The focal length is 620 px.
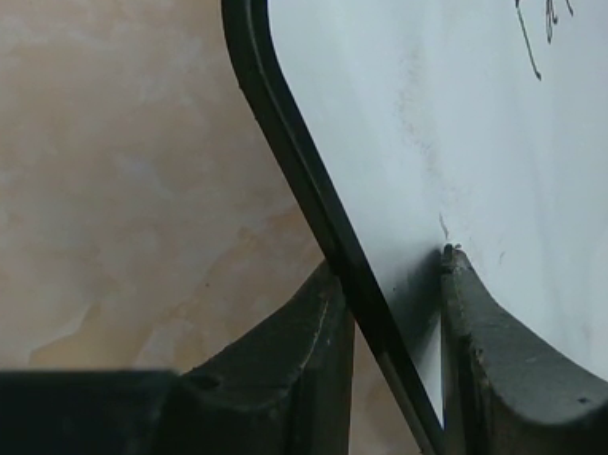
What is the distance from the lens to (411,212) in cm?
13.4

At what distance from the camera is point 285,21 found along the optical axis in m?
0.104

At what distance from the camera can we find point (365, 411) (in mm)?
276

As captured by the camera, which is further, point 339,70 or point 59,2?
point 59,2

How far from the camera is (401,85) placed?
13.1 cm

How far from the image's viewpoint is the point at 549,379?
0.073m

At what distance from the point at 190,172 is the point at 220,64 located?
6.5 cm

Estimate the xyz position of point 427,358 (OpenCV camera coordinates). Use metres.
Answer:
(0.027, 0.029, 0.136)

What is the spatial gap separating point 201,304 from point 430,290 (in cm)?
14.6

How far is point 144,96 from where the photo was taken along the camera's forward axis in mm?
289

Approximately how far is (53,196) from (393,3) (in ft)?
0.576

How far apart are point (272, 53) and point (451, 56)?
0.063m

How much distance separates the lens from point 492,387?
0.226 ft

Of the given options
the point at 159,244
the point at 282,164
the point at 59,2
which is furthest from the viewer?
the point at 59,2

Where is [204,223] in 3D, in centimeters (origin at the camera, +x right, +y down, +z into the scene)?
(-4.2, -0.2, 27.9)

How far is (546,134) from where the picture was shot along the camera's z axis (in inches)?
7.73

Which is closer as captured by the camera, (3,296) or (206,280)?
(3,296)

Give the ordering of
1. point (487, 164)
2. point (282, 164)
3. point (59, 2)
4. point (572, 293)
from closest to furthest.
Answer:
point (282, 164) → point (487, 164) → point (572, 293) → point (59, 2)

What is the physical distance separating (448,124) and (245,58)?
0.063 meters

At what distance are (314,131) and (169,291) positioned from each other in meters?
0.167

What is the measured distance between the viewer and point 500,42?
0.171m

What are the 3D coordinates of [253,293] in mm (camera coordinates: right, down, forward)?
(-21, 28, 278)

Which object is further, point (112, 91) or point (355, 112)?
point (112, 91)
